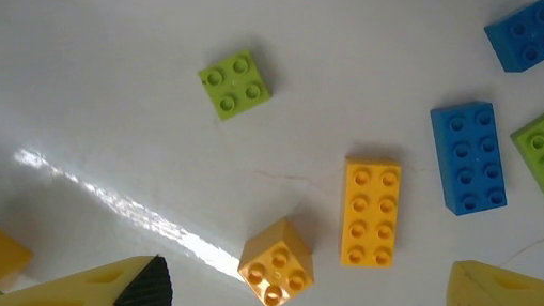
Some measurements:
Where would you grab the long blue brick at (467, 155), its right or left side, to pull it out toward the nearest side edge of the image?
Right
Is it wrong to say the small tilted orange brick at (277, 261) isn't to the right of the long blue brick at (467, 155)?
No
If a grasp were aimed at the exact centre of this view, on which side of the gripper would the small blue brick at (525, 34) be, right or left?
Right
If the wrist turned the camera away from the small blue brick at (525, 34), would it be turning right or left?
Left
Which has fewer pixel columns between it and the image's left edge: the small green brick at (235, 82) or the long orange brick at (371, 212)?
The small green brick
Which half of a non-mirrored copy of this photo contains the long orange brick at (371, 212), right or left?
Right
